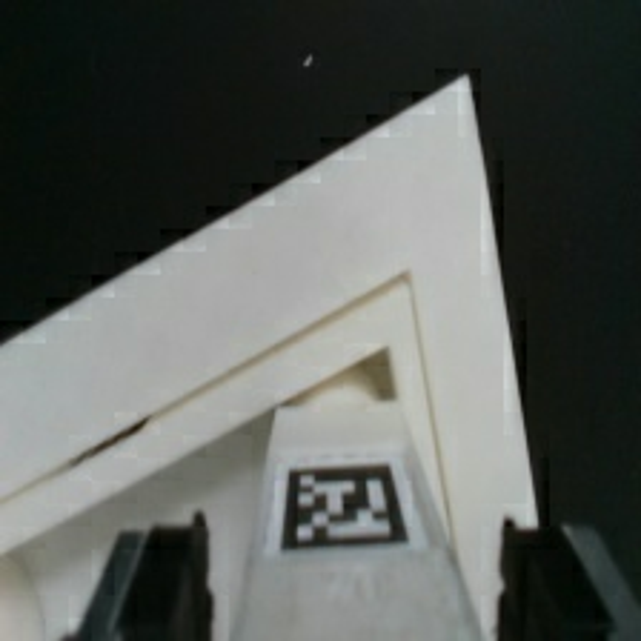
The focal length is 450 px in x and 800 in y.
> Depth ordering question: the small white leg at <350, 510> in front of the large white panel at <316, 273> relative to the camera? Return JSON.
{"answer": true}
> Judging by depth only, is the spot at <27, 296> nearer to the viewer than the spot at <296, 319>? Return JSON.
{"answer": false}
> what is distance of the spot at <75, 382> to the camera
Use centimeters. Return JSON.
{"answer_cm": 11.1}
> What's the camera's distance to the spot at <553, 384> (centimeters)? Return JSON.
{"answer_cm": 13.9}
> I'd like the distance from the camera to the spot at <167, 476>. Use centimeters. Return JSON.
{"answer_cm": 13.9}
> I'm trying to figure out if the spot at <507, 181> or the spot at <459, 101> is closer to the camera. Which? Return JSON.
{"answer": "spot at <459, 101>"}
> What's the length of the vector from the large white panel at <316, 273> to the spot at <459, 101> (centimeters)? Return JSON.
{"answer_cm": 4.0}
